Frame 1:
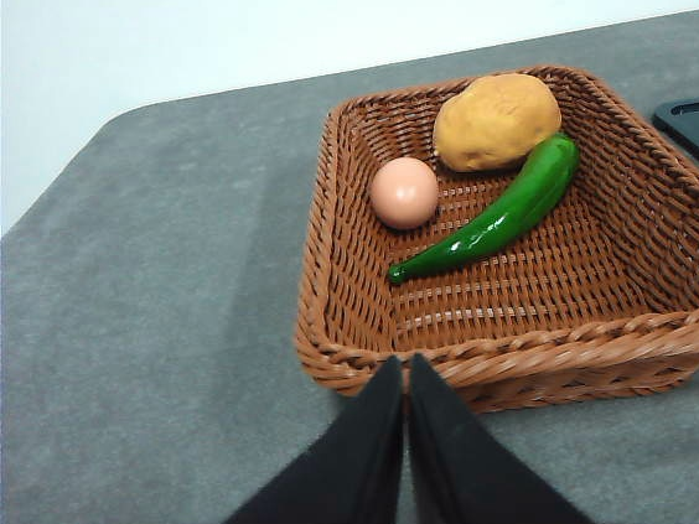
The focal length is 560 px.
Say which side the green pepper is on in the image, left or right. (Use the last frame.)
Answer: Right.
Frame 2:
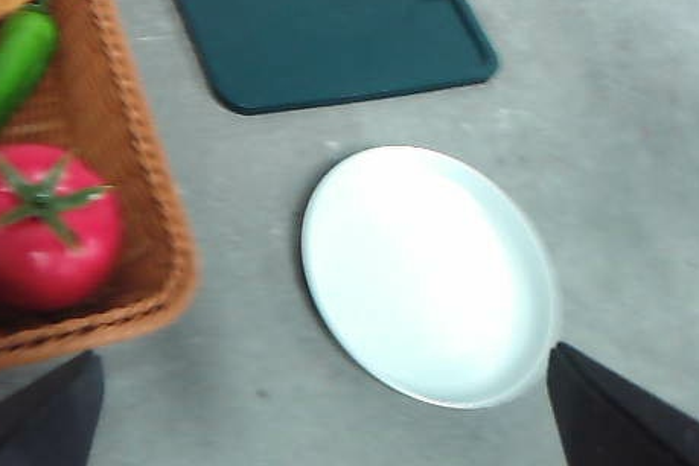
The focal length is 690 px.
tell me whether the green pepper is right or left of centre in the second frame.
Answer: Left.
